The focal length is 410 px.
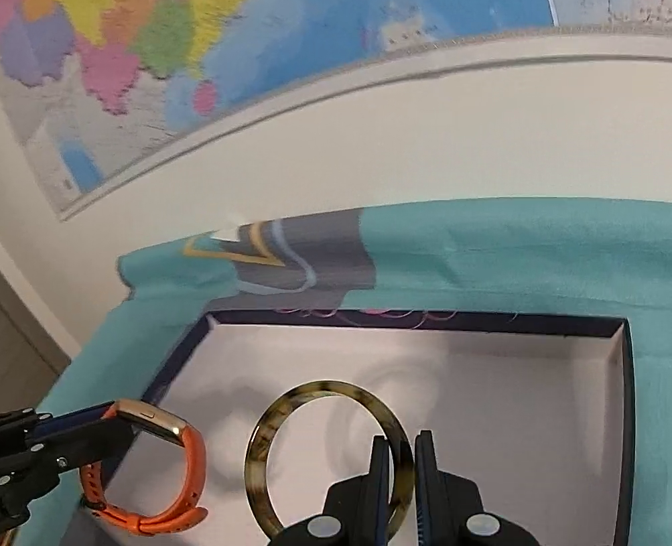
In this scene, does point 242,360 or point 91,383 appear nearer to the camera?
point 242,360

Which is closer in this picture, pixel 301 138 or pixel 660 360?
pixel 660 360

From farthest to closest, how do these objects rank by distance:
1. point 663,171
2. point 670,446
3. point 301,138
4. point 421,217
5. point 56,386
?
point 56,386 > point 301,138 > point 421,217 > point 663,171 > point 670,446

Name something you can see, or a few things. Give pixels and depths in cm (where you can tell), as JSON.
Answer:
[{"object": "watch", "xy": [162, 473], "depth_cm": 23.9}, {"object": "tortoiseshell bangle", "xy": [323, 459]}, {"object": "map", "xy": [262, 4], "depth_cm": 25.1}]

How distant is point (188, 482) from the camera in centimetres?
14.8

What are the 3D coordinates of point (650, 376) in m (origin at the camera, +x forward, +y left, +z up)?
(0.155, -0.155, -0.046)

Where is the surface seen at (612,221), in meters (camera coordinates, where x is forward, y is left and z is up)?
(0.212, -0.168, 0.039)

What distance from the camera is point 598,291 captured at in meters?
0.230

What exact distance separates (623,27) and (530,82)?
0.069 m

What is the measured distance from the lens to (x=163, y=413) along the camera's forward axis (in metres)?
0.165

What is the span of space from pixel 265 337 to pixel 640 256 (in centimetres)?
26.6

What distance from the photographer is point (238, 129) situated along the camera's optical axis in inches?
13.37

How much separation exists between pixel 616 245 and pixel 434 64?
161 millimetres

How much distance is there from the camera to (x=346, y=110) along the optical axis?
0.927 ft

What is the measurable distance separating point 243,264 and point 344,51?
24.1 centimetres

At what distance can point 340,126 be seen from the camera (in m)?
0.293

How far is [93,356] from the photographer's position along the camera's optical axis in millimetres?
449

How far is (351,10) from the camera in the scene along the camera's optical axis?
0.230 meters
